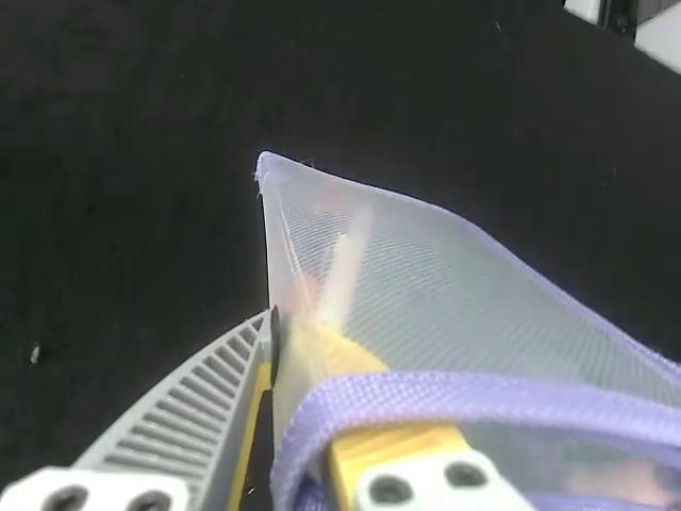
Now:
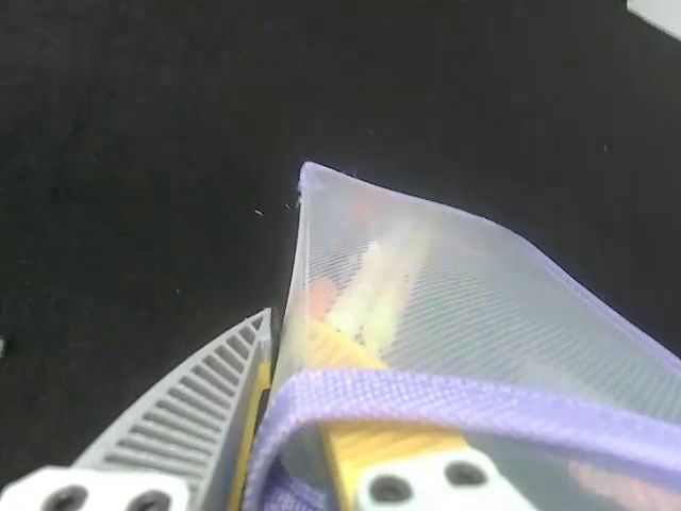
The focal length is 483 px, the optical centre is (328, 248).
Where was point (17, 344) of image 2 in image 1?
[50, 350]
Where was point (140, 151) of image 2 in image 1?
[165, 171]
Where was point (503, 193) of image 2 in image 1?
[500, 214]
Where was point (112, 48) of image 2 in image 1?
[141, 76]
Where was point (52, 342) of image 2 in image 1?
[80, 346]
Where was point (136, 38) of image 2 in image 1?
[163, 68]
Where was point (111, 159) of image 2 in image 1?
[138, 178]
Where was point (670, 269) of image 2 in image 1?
[659, 288]
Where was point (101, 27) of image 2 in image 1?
[131, 57]
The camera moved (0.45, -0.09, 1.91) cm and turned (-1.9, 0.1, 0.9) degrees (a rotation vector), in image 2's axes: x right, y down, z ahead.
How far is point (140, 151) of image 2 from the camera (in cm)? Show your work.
In image 1: (165, 171)
Lens distortion: small
Without the rotation = (165, 171) rotated by (1.9, -0.1, -0.9) degrees = (162, 157)
Disparity in x = 162 − 140 = 22 px
Pixels from centre = 162 − 328 = -166 px
Depth = (focal length × move right − pixels from centre × move ahead) / disparity = (483 × 0.45 − (-166) × 1.91) / 22 = (217.35 − (-317.06)) / 22 = 534.41 / 22 = 24.3 cm
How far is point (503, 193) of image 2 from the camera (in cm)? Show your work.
In image 1: (500, 214)
Lens distortion: small
Without the rotation = (500, 214) rotated by (1.9, -0.1, -0.9) degrees = (499, 195)
Disparity in x = 499 − 503 = -4 px, too small to triangulate
Depth ≈ 30.4 cm
